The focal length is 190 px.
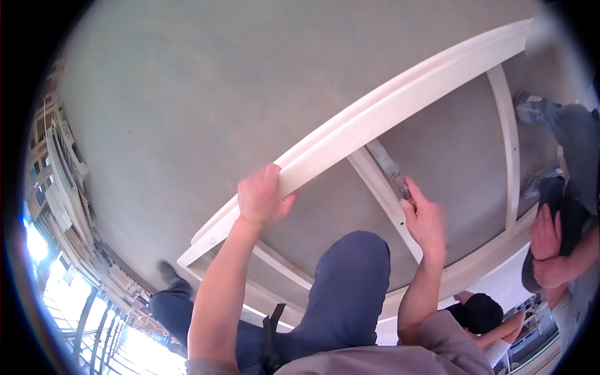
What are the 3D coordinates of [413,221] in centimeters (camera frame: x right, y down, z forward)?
(18.1, 5.6, 33.7)

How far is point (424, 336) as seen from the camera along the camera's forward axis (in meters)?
0.249

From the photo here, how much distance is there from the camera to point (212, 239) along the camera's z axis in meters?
0.470

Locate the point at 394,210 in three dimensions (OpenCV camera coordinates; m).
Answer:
(0.203, 0.049, 0.491)

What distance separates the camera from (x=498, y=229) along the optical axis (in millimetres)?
613

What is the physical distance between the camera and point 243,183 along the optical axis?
0.346 meters

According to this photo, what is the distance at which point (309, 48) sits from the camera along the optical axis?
32.6 centimetres

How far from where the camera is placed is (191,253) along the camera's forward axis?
54.3cm

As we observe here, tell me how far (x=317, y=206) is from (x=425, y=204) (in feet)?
0.995

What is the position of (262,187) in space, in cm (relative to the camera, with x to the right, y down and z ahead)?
(-10.2, -0.8, 33.4)

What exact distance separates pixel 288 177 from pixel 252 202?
8.0 centimetres

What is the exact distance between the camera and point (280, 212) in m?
0.356

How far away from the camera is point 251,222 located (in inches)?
13.39

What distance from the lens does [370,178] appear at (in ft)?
1.477
